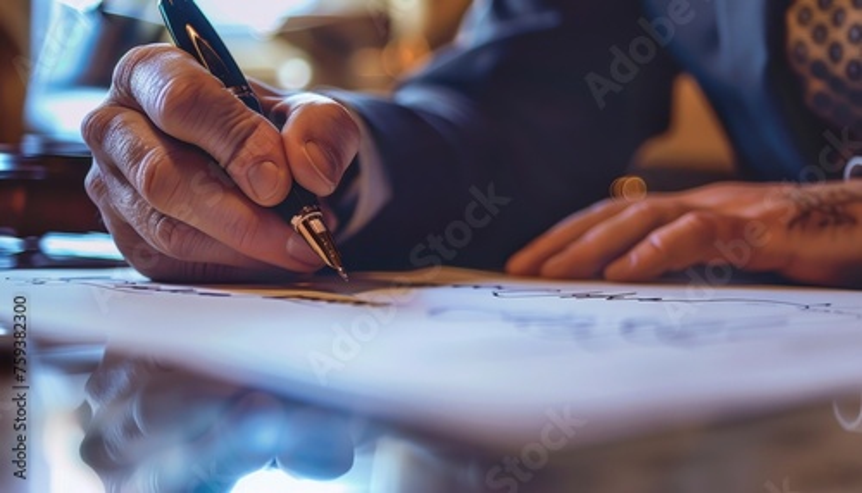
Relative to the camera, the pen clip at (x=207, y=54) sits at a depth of 50.3 cm.
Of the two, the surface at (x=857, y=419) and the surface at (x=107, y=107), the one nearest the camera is the surface at (x=857, y=419).
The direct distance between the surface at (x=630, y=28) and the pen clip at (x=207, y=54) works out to 30.4 cm.
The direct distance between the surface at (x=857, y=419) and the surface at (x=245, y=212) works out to 22.8 cm.
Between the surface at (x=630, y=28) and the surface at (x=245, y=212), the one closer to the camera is the surface at (x=245, y=212).
